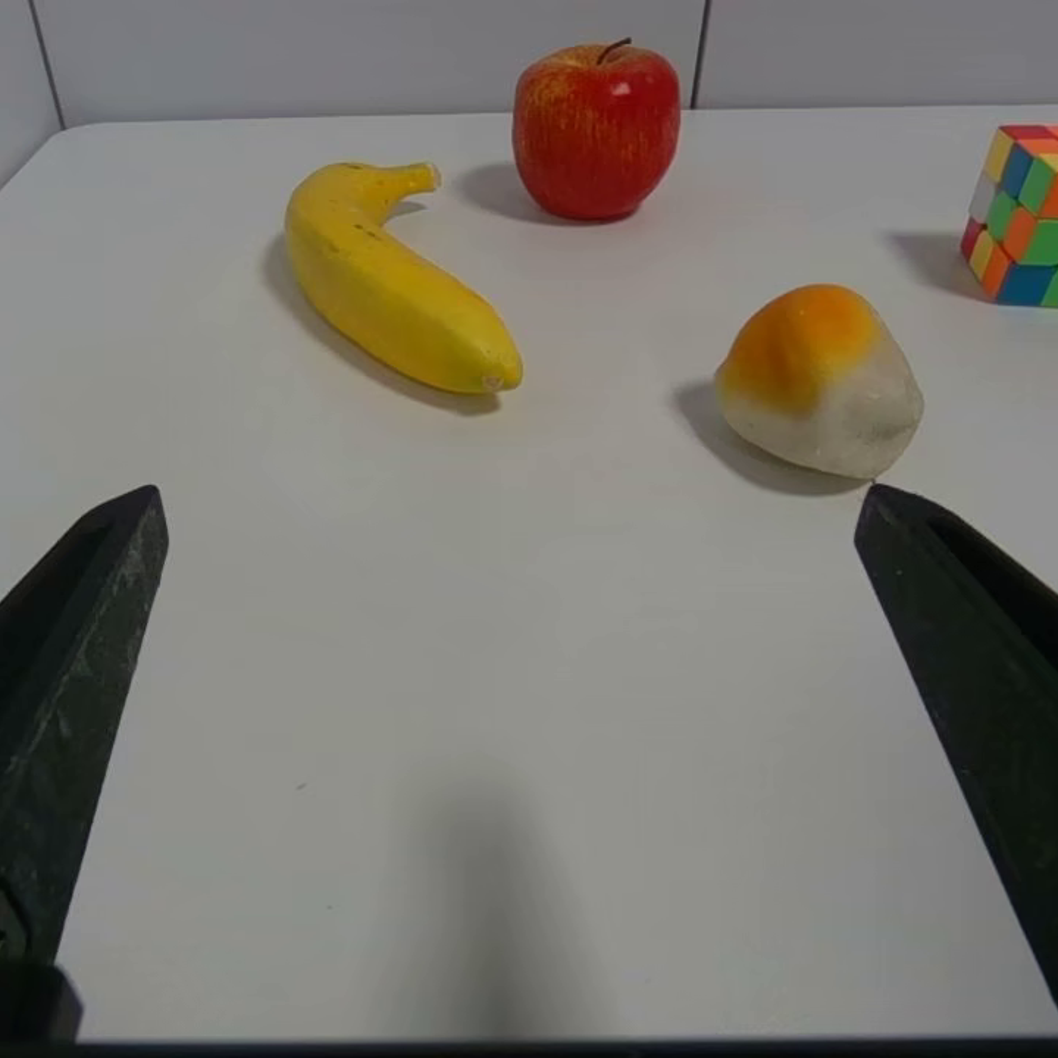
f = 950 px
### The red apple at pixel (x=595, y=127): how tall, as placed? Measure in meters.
0.070

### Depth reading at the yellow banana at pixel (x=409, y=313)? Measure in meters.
0.340

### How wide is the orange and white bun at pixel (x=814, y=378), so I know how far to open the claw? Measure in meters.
0.062

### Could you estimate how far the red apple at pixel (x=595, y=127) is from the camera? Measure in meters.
0.425

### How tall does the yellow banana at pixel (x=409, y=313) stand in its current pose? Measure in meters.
0.036

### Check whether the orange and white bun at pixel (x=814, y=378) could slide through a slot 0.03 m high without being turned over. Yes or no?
No

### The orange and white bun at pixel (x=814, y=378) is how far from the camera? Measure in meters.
0.285

